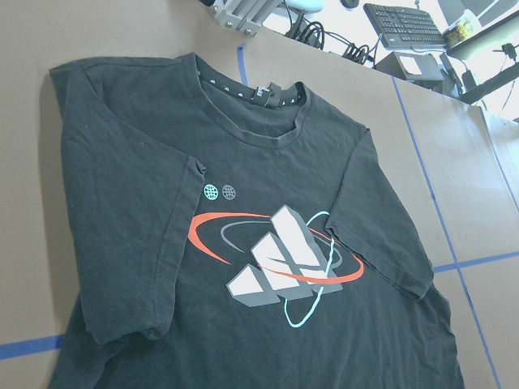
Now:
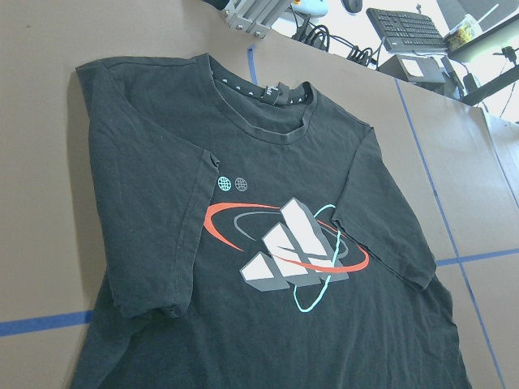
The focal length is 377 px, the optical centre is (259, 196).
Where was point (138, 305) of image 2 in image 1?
[113, 330]
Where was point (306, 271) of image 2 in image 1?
[297, 284]
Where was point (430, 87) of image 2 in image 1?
[428, 86]
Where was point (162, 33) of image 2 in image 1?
[145, 31]
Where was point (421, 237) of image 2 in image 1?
[418, 243]
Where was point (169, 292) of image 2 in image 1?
[147, 313]
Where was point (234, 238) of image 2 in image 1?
[221, 250]
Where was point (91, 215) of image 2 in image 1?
[63, 230]
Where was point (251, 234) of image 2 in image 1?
[239, 246]
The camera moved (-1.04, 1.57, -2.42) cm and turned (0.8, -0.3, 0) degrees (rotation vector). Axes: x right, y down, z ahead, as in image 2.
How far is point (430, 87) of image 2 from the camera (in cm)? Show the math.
Match in image 1: (428, 86)
Lens distortion: small
With the camera's turn undone = (428, 86) rotated by (-0.8, 0.3, 0) degrees = (430, 91)
Disparity in y = 91 − 87 = 4 px, too small to triangulate
Depth by eye ≈ 105.9 cm
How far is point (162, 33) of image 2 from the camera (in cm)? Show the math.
Match in image 1: (145, 31)
Lens distortion: small
With the camera's turn undone = (145, 31) rotated by (-0.8, 0.3, 0) degrees = (148, 37)
Disparity in x = 148 − 162 = -14 px
Pixels from centre = 148 − 259 = -111 px
Depth = (focal length × move right − pixels from centre × move ahead) / disparity = (377 × (-1.04) − (-111) × (-2.42)) / (-14) = (-392.08 − 268.62) / (-14) = -660.7 / (-14) = 47.2 cm
